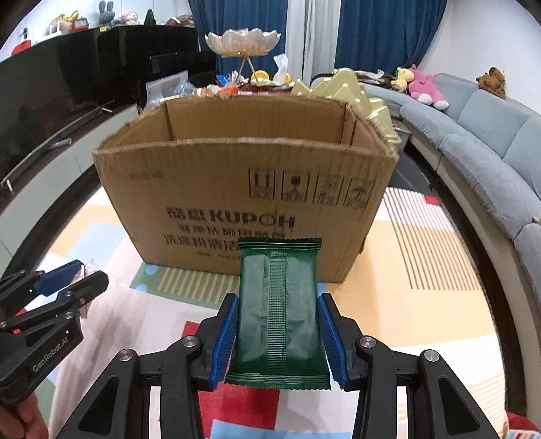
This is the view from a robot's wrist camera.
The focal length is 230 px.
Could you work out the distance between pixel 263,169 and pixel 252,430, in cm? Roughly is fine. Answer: 20 centimeters.
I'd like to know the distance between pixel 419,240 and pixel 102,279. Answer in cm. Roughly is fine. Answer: 38 centimeters.
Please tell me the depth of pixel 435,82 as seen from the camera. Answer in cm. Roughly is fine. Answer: 162 centimeters.
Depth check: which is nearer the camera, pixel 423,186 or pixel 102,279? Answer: Pixel 102,279.
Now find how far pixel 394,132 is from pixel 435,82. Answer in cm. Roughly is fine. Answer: 249 centimeters.
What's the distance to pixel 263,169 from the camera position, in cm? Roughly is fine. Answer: 14 centimeters.
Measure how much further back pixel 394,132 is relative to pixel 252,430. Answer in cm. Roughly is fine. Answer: 18 centimeters.
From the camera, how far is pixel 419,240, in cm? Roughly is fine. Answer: 27 centimeters.
